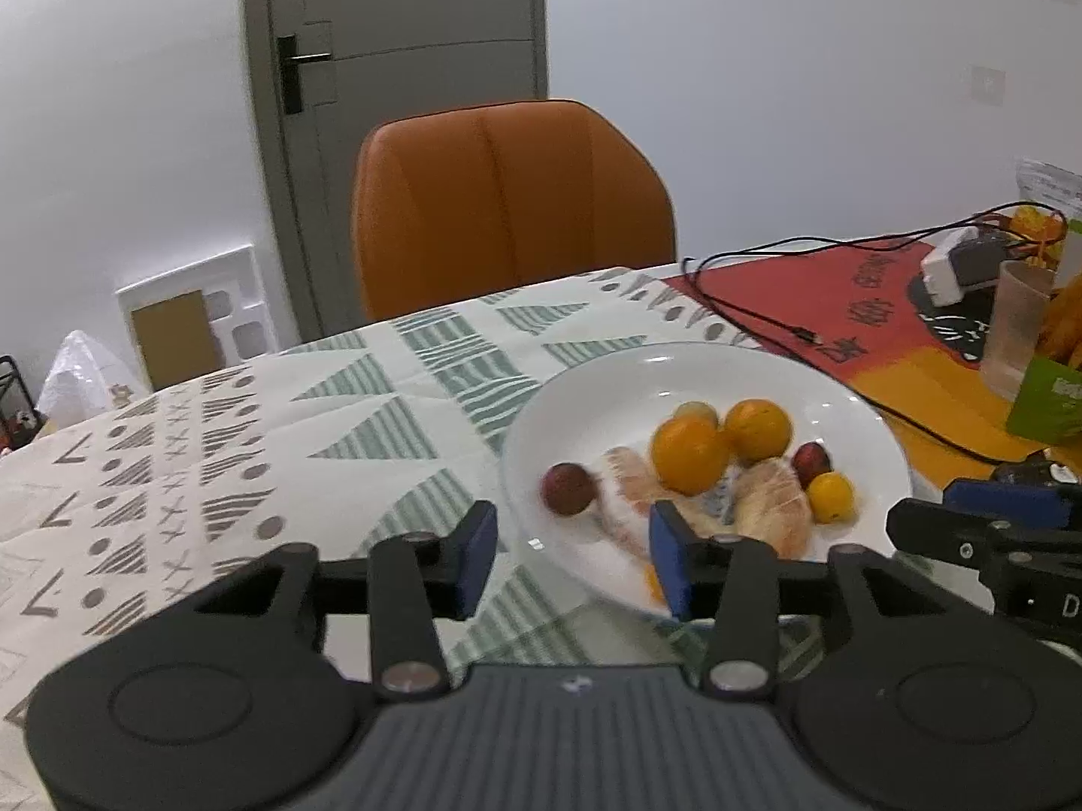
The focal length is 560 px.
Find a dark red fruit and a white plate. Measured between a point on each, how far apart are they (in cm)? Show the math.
Dark red fruit: pixel (567, 488), depth ~ 26.3 cm
White plate: pixel (613, 399), depth ~ 33.3 cm
Gap in the image plane ~ 4.8 cm
Depth gap = 33.3 - 26.3 = 7.0 cm
Distance = sqrt(gap in the image plane**2 + depth gap**2) = sqrt(4.8**2 + 7.0**2) = 8.5 cm
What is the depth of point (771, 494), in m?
0.26
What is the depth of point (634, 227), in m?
0.81
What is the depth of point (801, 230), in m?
0.95
